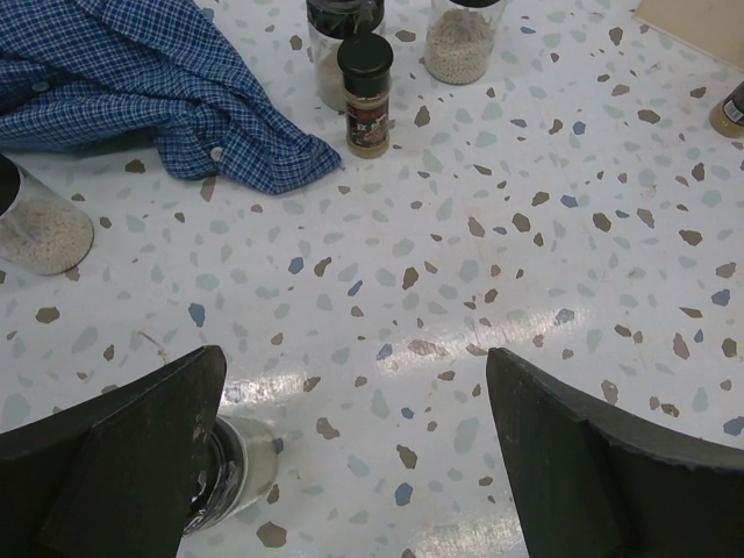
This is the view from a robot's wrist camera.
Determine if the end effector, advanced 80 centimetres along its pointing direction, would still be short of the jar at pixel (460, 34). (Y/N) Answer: N.
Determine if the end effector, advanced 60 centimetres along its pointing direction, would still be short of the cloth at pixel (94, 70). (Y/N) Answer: N.
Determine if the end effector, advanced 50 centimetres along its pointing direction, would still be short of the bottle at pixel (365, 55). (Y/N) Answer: N.
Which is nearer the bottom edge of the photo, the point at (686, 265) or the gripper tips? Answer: The gripper tips.
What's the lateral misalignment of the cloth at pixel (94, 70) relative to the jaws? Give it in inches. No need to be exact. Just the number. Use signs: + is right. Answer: -9
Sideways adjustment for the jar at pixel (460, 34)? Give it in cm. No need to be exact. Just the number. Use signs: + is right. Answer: 8
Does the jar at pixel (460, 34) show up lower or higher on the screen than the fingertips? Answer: Higher.
